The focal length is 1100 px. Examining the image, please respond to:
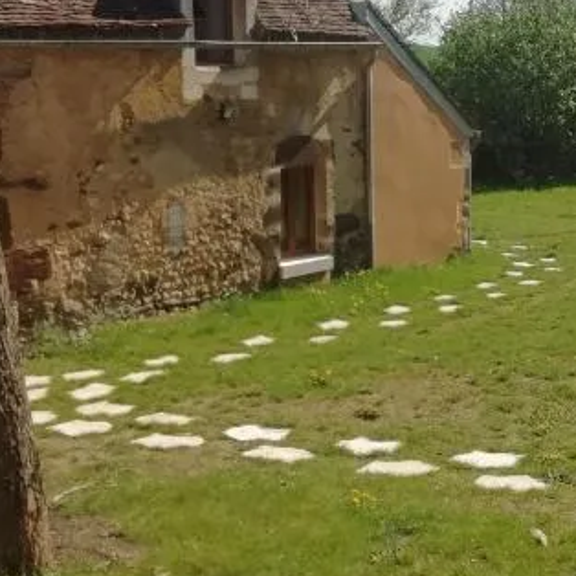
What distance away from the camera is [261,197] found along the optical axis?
13.7 metres

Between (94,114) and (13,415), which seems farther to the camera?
(94,114)

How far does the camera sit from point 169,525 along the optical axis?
6.40 meters

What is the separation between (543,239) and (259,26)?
767 centimetres

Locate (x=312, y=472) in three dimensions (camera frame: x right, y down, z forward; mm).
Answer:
(167, 1198, 7335)

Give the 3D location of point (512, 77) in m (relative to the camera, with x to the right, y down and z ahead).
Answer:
(5.67, -5.29, 27.23)

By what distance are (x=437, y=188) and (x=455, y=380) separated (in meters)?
6.91

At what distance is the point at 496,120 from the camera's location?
27.9 meters

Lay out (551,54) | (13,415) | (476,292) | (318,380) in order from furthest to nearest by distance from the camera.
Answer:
1. (551,54)
2. (476,292)
3. (318,380)
4. (13,415)

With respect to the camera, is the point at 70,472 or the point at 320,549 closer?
the point at 320,549

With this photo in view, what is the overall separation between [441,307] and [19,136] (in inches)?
206

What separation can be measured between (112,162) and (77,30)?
1.45 metres

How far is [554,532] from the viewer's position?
19.3ft

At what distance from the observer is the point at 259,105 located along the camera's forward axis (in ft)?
44.4

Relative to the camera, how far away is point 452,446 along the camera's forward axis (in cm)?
787

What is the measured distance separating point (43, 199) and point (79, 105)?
106 cm

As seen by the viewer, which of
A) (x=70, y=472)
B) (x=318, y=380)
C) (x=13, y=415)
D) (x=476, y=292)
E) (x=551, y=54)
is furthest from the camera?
(x=551, y=54)

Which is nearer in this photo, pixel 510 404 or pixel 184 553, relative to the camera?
pixel 184 553

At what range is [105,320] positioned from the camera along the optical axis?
12.2 m

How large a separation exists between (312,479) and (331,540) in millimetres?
1193

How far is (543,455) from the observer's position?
24.6ft

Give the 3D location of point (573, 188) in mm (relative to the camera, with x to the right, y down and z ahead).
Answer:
(6987, -2433, 26514)

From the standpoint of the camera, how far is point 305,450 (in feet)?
26.1
